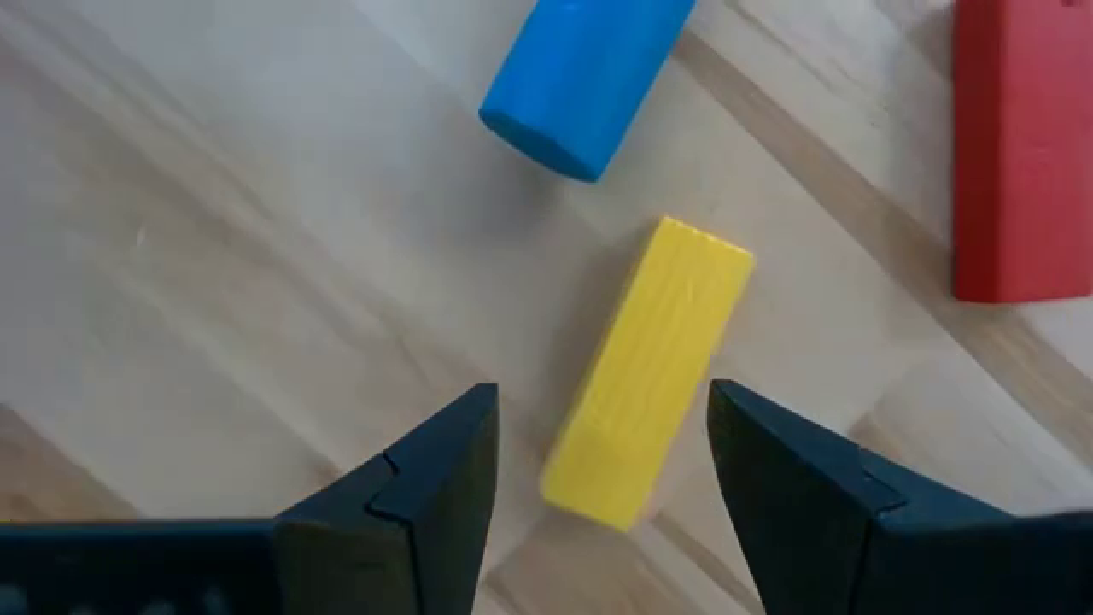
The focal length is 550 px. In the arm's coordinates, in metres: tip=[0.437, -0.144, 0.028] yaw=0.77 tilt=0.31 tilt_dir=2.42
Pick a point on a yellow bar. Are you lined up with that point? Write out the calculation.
Yellow bar: at (649, 371)
Spot straight below the gripper: (602, 386)
Offset right in the image ≈ 0.011 m
Offset up in the image ≈ 0.004 m
Image right, in the arm's axes = (cos(yaw), sin(yaw)) = (cos(0.77), sin(0.77)) = (0.718, 0.696)
Image up, in the arm's axes = (-sin(yaw), cos(yaw)) = (-0.696, 0.718)
Move = offset right × image right + offset up × image up = 0.011 × (0.718, 0.696) + 0.004 × (-0.696, 0.718) = (0.005, 0.011) m
Target = tip + move = (0.437, -0.144) + (0.005, 0.011) = (0.442, -0.133) m
Length of the move = √(0.005² + 0.011²) = 0.012 m
Lined up (within 0.02 m)? 0.012 < 0.02, so yes
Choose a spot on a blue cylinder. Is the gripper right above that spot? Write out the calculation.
Blue cylinder: at (584, 79)
Spot straight below the gripper: (602, 386)
Offset right in the image ≈ -0.005 m
Offset up in the image ≈ 0.066 m
Image right, in the arm's axes = (cos(yaw), sin(yaw)) = (cos(0.77), sin(0.77)) = (0.718, 0.696)
Image up, in the arm's axes = (-sin(yaw), cos(yaw)) = (-0.696, 0.718)
Move = offset right × image right + offset up × image up = -0.005 × (0.718, 0.696) + 0.066 × (-0.696, 0.718) = (-0.050, 0.044) m
Target = tip + move = (0.437, -0.144) + (-0.050, 0.044) = (0.387, -0.100) m
Length of the move = √((-0.050)² + 0.044²) = 0.067 m
Lined up (within 0.02 m)? 0.067 ≥ 0.02, so no
